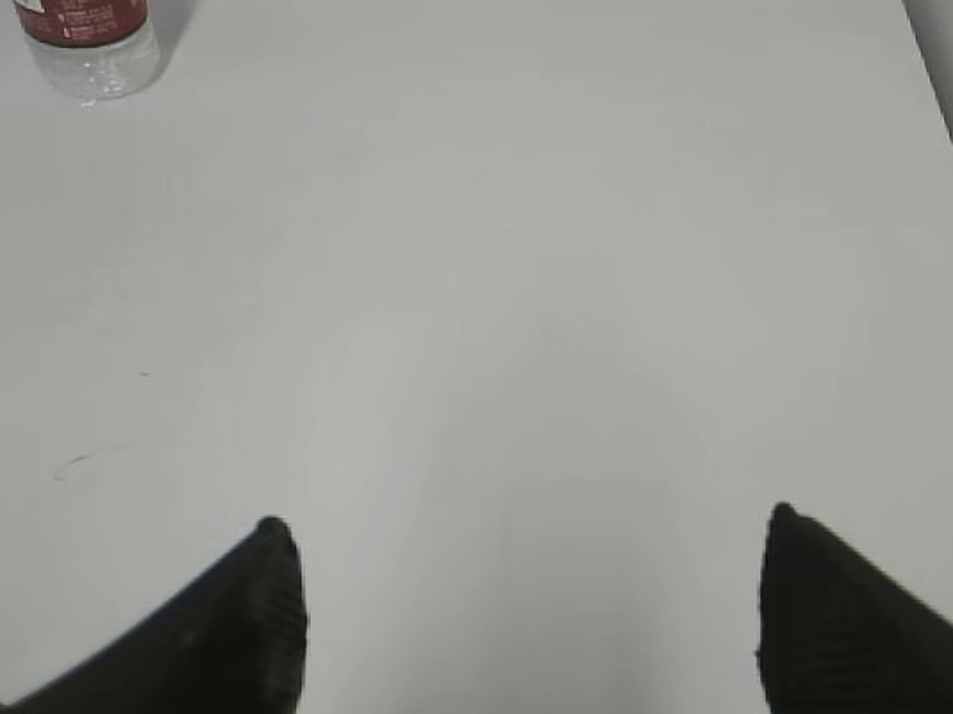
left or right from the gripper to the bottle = left
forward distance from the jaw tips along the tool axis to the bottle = 39 cm
